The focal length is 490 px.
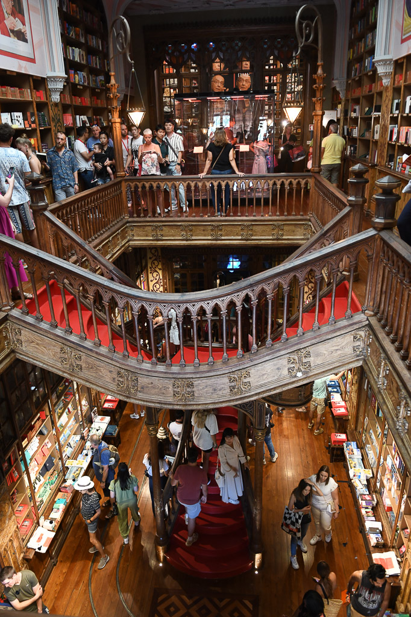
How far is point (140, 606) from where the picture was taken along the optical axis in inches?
210

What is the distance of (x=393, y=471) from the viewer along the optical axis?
18.4 feet

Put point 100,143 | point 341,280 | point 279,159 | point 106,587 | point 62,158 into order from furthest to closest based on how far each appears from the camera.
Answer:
point 279,159
point 100,143
point 62,158
point 106,587
point 341,280

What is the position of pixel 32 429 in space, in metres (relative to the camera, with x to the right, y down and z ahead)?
(-2.14, 1.50, 6.00)

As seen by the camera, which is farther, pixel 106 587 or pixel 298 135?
pixel 298 135

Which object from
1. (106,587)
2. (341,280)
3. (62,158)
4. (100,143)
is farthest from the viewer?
(100,143)

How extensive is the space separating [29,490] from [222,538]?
244 centimetres

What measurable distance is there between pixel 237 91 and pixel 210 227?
3.74 meters

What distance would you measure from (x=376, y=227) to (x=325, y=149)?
560cm

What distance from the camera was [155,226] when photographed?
28.7 ft

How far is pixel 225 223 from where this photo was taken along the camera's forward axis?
860 cm

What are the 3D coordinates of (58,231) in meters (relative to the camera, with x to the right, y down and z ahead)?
(-1.54, -0.81, 5.10)

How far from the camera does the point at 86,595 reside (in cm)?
547

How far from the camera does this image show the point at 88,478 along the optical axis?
5922mm

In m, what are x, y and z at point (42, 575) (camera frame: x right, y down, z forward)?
(-1.91, 3.12, 5.70)

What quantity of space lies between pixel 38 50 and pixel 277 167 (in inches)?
220

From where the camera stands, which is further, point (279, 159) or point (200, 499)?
point (279, 159)

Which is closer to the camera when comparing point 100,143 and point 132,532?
point 132,532

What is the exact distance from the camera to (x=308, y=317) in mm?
4703

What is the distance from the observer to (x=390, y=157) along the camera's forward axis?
27.7 feet

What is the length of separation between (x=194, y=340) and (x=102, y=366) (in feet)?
2.83

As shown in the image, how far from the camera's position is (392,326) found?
11.1 ft

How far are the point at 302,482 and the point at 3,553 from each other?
328 centimetres
